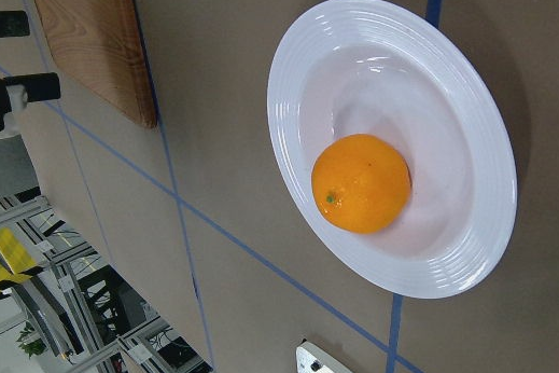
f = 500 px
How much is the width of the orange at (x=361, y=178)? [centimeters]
7.1 centimeters
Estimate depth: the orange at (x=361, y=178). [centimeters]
34.0 centimeters
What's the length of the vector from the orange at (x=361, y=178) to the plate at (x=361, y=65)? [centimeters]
7.7 centimeters
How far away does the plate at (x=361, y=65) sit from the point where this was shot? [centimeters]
34.0 centimeters
